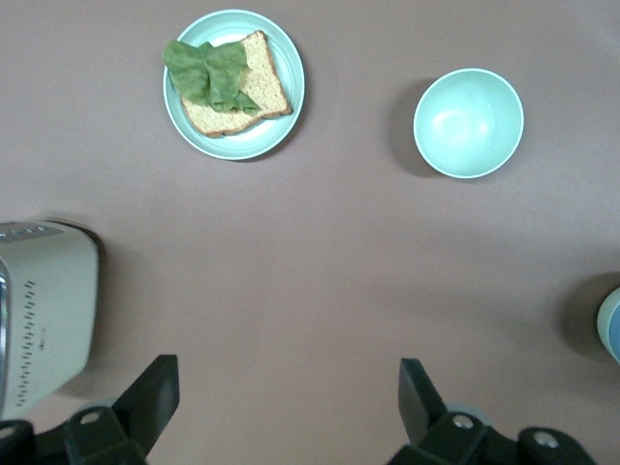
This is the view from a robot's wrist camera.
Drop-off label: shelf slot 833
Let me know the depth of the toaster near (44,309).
47.4 cm from the camera.
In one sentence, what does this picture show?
It shows a robot gripper's view down onto a tabletop with some food on a plate, a bowl and a partly visible appliance.
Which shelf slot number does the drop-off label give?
The label gives shelf slot 833.
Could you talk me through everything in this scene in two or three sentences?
A plate holding a slice of bread topped with leaves sits on a plain greyish-brown surface, with an empty mint bowl to its right. A pale appliance that looks like a toaster is partly visible at the left edge, and part of a round item with a blue inside shows at the right edge. Two black gripper fingers reach in from the bottom.
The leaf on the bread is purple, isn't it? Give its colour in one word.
Green
